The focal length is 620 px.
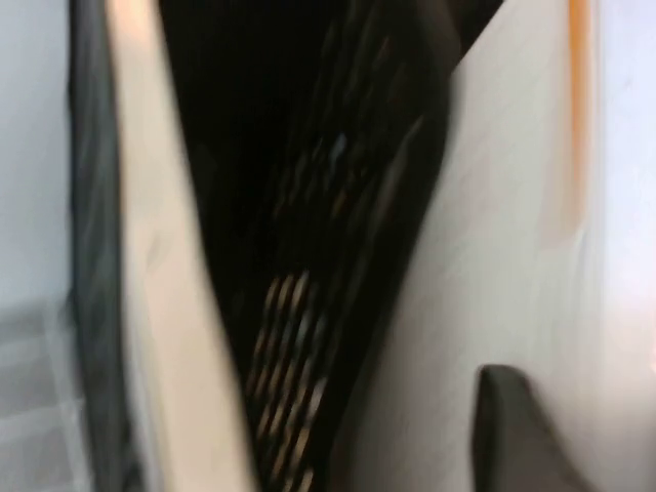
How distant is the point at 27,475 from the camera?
36.0 cm

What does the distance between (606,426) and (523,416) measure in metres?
0.012

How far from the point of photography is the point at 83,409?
0.390 meters

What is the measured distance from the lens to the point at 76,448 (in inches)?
14.85

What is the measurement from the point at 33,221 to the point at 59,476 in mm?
150

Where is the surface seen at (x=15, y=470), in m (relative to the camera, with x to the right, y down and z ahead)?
(-0.177, 0.125, 0.359)

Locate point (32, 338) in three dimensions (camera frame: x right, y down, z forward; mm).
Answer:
(-187, 54, 401)

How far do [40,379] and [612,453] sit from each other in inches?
14.79

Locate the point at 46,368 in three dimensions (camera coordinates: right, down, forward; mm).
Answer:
(-175, 72, 395)

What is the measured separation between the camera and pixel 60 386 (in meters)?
0.392

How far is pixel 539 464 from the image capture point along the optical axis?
0.077m

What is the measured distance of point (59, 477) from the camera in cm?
36.6

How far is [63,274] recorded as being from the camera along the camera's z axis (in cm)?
41.6

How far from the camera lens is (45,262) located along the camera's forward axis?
15.62 inches

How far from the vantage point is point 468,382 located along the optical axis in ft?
0.384
